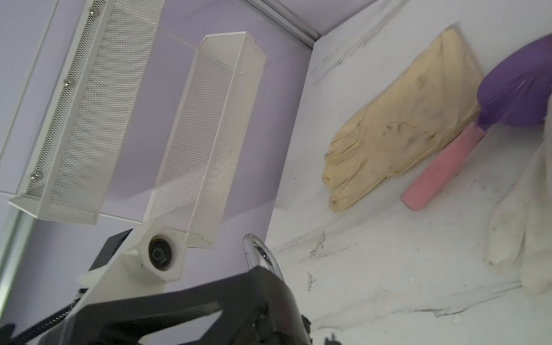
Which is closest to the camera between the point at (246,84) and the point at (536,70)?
point at (536,70)
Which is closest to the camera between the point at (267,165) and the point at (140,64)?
point at (140,64)
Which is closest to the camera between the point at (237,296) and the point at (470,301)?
point at (237,296)
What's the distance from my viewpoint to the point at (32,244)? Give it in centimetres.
45.8
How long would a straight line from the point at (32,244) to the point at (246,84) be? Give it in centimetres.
40.3
